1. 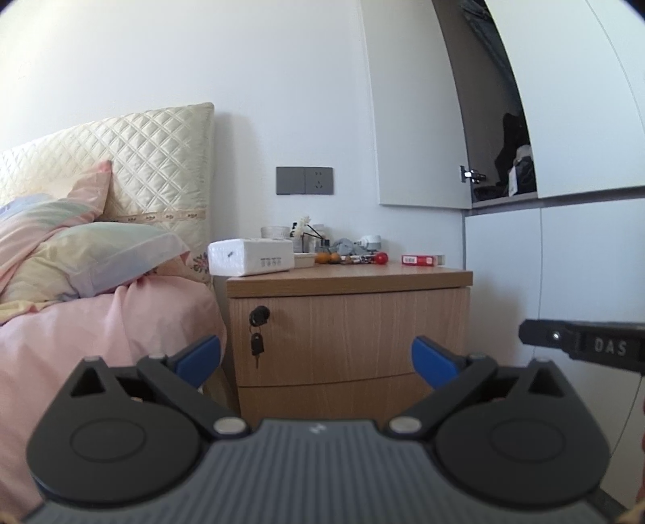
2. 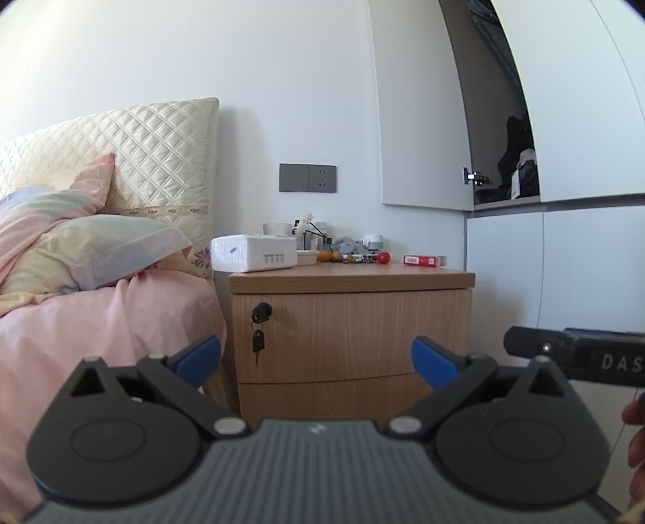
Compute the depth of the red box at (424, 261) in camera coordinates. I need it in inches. 24.5 inches
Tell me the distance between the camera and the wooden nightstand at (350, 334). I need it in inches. 17.9 inches
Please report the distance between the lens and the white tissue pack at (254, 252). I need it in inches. 18.3 inches
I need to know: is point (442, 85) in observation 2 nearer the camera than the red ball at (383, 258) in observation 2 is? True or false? false
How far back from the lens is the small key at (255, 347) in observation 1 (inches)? 16.0 inches
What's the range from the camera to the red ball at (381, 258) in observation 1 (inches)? 27.5 inches
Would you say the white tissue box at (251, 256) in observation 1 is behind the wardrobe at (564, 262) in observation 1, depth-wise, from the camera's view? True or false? false
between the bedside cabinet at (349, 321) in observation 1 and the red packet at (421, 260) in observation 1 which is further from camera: the red packet
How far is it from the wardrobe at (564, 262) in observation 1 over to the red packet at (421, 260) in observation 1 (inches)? 15.1 inches
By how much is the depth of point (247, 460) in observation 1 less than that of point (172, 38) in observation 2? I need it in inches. 27.2 inches
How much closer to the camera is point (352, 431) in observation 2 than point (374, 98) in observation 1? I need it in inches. 32.1 inches
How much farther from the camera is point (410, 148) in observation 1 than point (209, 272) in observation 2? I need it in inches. 6.3 inches
